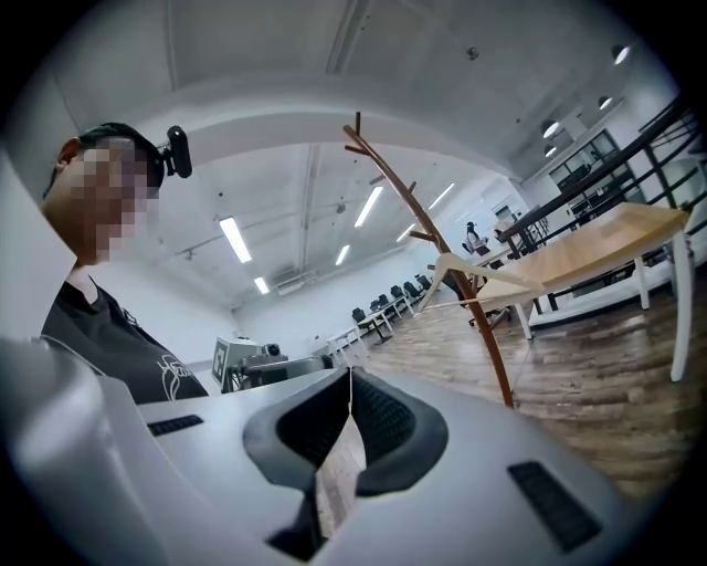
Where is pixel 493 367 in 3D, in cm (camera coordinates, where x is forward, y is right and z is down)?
(117.8, 128.7, 77.9)

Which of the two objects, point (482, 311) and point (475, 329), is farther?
point (475, 329)

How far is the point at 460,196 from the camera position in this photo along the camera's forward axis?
4.725 meters

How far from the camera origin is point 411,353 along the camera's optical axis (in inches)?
103.89

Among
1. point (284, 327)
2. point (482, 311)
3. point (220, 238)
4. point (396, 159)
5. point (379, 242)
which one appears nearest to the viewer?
point (482, 311)

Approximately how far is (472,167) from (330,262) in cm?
539.7

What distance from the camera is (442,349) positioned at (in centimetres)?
215.2

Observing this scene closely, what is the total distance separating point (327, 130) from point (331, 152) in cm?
189.1

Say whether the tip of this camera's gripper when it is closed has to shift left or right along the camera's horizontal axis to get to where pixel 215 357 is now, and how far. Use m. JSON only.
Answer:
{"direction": "left", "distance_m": 0.197}

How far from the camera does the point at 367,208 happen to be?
3237mm

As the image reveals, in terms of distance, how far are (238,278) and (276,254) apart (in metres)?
1.196

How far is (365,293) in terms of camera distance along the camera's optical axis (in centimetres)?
574.9

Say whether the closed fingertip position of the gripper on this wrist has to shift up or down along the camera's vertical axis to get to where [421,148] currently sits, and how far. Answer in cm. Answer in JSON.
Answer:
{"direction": "up", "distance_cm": 144.5}

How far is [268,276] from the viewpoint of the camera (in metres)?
4.639

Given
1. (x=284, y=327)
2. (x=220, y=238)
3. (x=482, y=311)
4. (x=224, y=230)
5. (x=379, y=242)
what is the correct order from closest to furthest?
(x=482, y=311), (x=224, y=230), (x=220, y=238), (x=284, y=327), (x=379, y=242)

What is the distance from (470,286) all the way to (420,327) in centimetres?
367.8

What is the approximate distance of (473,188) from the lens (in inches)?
169.36

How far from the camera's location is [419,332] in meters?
3.484

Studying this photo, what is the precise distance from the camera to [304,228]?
12.177 ft

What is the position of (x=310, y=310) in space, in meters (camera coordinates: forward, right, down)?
(5.307, -1.395, 0.875)

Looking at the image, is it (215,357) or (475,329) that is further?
(475,329)

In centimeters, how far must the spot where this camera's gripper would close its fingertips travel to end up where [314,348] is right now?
526.8

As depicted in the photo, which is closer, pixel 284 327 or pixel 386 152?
pixel 386 152

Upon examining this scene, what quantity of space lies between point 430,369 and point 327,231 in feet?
12.635

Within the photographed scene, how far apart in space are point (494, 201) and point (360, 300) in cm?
533.0

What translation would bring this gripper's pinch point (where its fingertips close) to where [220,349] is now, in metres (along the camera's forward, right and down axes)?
(0.083, -0.182, 0.041)

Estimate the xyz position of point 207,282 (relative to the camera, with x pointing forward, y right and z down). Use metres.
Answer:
(3.197, -3.459, -0.019)
